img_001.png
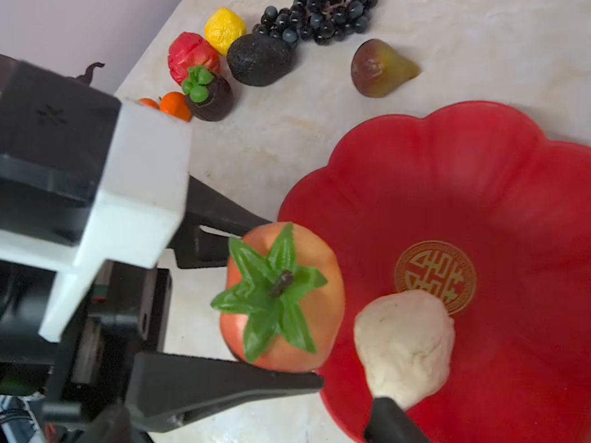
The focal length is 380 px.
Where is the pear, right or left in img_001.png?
right

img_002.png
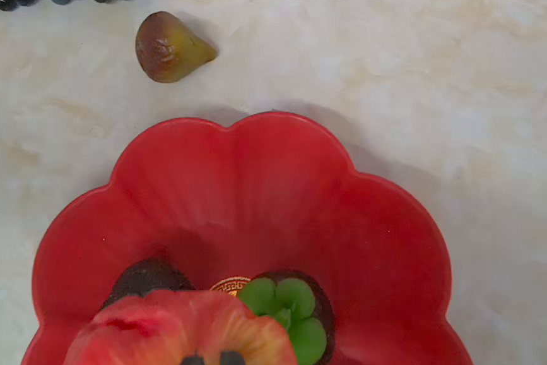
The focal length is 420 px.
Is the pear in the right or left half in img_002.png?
left

